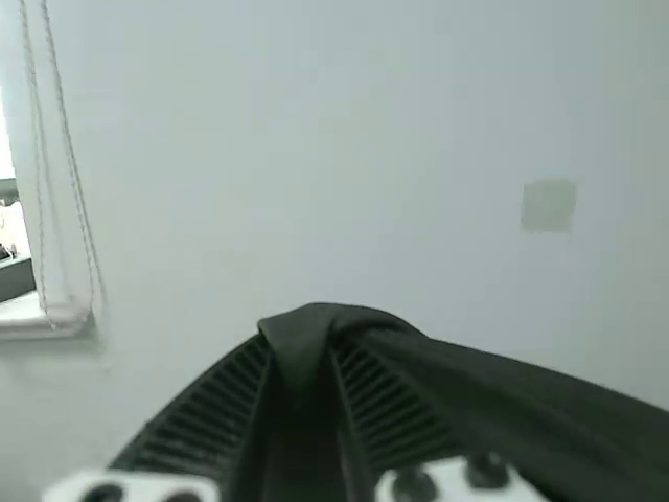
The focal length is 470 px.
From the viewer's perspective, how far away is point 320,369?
122 mm

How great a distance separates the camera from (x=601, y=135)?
0.538m

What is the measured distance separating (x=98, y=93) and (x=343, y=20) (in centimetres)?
29.2

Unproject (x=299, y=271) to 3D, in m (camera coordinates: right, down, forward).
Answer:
(-0.040, 0.023, 0.563)

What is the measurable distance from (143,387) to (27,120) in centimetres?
34.4

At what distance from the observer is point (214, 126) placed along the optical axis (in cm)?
54.6

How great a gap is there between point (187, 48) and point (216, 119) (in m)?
0.084

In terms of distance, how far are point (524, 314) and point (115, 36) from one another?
1.879ft

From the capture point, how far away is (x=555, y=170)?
1.785 feet

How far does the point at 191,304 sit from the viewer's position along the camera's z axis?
57.0 centimetres

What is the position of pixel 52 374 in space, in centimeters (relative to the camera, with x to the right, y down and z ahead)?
(-35.1, 15.4, 59.4)

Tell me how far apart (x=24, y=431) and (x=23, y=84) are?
0.430 metres

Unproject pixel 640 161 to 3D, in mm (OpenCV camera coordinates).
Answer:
(352, -104, 541)

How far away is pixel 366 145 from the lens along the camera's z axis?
21.46 inches

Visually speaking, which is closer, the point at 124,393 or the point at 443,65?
the point at 443,65

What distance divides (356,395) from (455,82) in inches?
19.85

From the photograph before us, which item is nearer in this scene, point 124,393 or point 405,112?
point 405,112

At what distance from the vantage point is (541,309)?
562mm

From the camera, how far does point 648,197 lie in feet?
1.785

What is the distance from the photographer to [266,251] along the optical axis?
561 millimetres

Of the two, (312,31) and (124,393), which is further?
(124,393)
